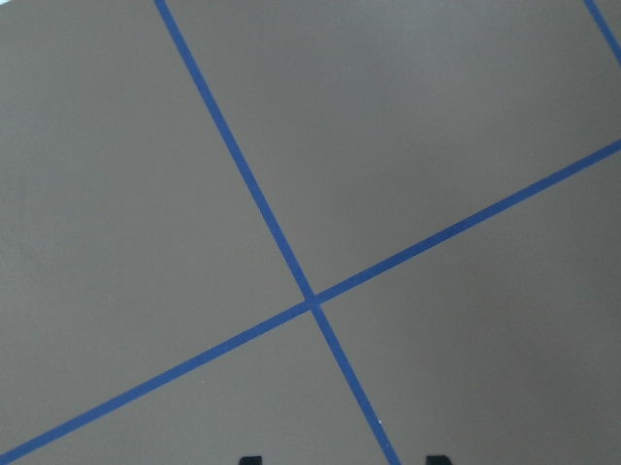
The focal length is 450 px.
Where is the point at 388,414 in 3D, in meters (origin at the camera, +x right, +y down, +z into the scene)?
(0.075, 0.173, 0.433)

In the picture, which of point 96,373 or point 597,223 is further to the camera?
point 597,223

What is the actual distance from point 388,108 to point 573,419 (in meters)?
0.358

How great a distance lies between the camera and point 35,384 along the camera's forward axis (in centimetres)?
42.2

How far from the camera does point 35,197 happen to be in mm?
433

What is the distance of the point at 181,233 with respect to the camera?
1.432 ft

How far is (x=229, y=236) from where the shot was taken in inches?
17.27

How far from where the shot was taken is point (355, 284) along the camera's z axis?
1.446 feet

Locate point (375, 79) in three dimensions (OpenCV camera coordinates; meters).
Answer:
(0.065, -0.156, 0.455)

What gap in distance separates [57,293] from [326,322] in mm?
258

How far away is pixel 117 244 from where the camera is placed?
1.421ft

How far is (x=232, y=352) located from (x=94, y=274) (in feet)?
0.496

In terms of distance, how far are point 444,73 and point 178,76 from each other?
0.269 m

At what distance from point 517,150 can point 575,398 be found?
25.3cm

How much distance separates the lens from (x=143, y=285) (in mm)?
432

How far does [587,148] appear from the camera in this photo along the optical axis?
46.0 centimetres

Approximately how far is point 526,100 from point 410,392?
0.317m

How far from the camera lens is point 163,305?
43.1 cm

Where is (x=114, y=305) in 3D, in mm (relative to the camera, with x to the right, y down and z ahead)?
(-187, 68, 429)
